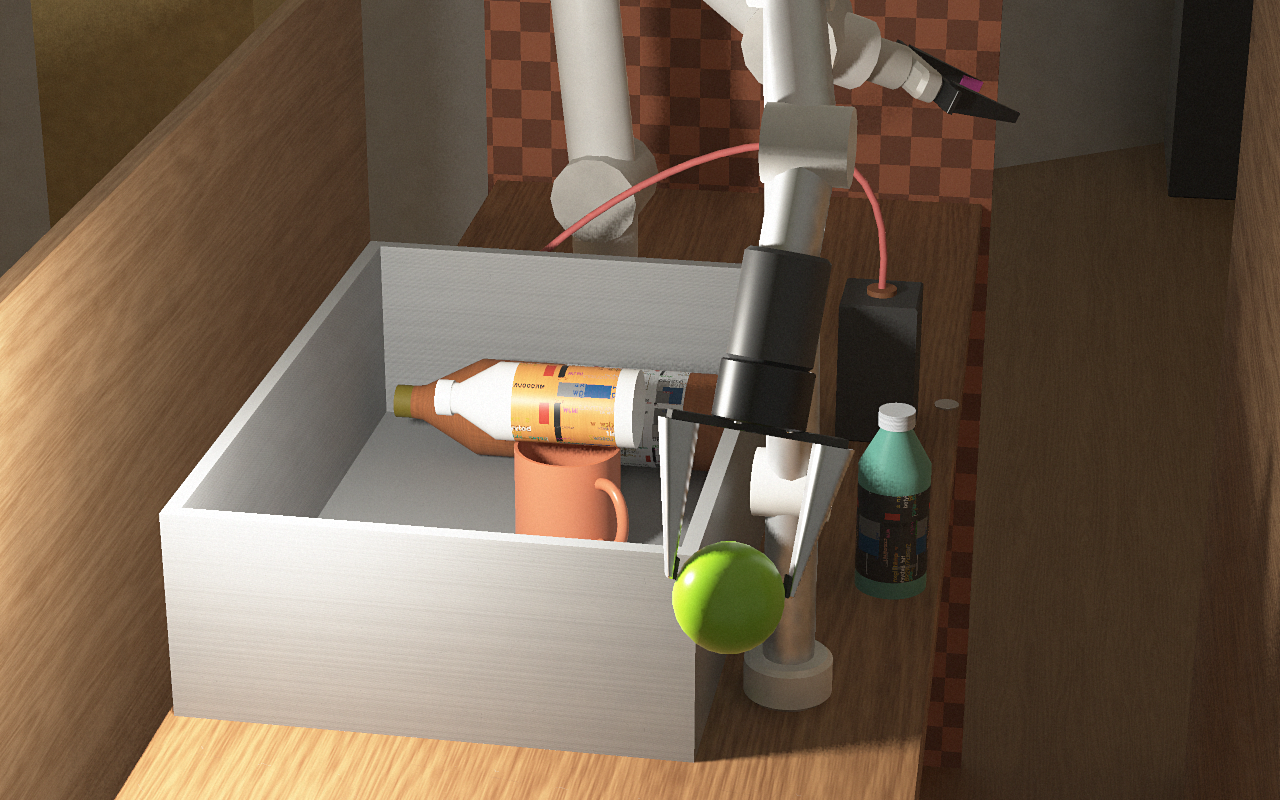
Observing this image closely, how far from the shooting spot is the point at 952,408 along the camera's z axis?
8.677 ft

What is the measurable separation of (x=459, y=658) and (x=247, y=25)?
1519 mm

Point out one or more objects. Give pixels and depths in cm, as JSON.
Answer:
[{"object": "bottle", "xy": [550, 403], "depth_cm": 228.3}]

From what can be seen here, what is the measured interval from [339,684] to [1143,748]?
5.654 ft

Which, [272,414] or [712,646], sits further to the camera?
[272,414]

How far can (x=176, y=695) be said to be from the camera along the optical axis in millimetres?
2097

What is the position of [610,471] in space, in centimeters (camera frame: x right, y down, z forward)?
(-2.5, 5.9, 230.1)

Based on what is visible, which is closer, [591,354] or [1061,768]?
[591,354]

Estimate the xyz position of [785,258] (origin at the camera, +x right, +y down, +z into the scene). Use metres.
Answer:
(0.092, -0.089, 1.749)

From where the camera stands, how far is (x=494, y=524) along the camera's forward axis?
2406 mm

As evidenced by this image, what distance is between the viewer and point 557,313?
2.563 meters

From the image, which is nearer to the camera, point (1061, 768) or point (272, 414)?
point (272, 414)

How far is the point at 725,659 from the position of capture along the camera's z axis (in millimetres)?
2188

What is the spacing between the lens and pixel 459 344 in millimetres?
2593

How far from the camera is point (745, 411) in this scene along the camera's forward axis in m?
1.751

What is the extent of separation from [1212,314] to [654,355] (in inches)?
101.71

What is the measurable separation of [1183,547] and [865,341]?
1.671m

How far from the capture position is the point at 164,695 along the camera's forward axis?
263.8cm
